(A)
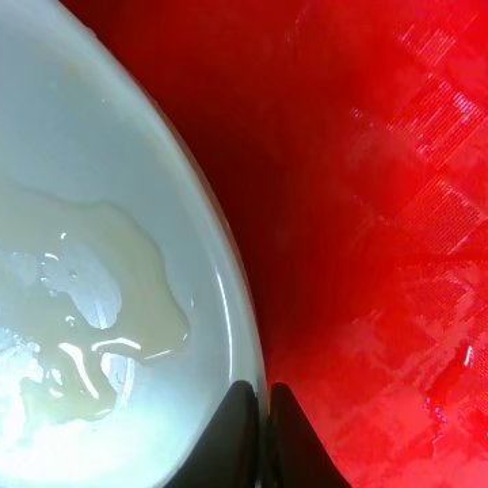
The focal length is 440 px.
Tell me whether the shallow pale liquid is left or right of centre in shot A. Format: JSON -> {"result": "left"}
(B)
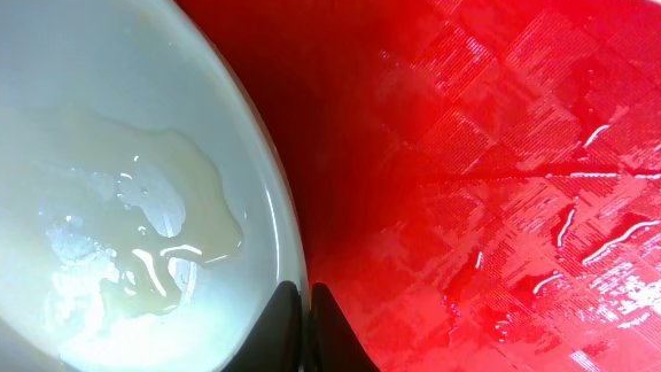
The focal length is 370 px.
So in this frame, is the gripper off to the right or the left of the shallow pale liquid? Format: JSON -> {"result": "right"}
